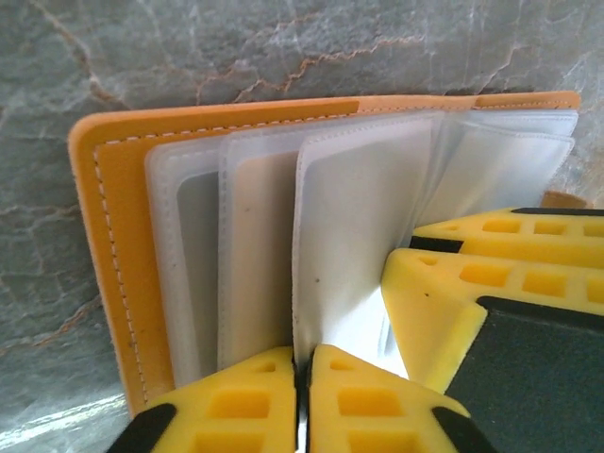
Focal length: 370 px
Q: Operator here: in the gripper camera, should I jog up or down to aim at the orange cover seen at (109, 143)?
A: up
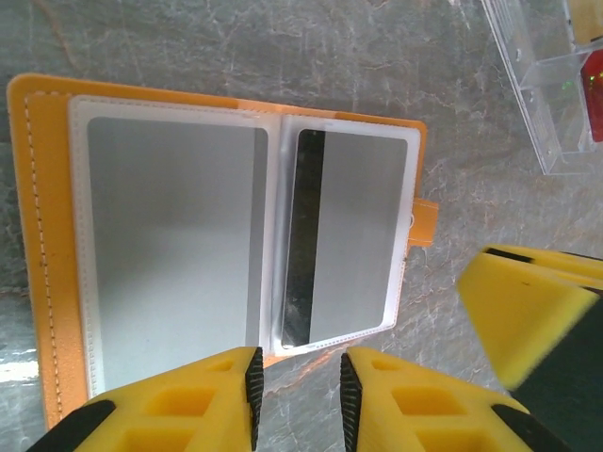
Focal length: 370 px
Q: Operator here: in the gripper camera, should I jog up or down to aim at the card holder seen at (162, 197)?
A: up
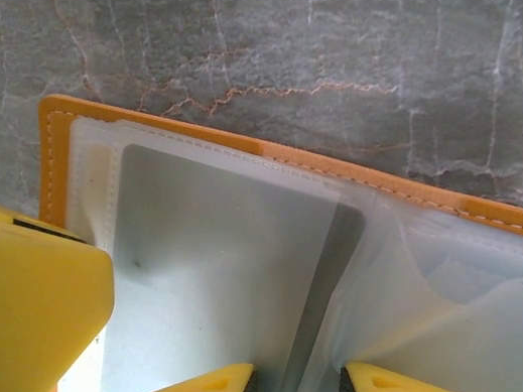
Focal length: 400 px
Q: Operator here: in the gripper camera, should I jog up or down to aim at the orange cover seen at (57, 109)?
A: up
